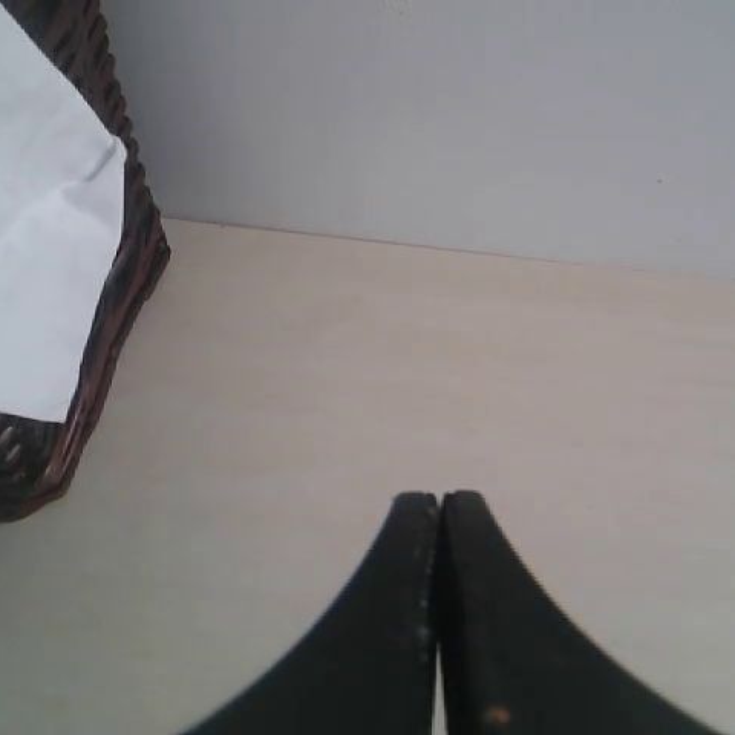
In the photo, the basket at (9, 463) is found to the left of the gripper.
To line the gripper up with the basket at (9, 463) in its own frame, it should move 20.1 cm left and 10.9 cm down.
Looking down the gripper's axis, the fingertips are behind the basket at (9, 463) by 22.2 cm.
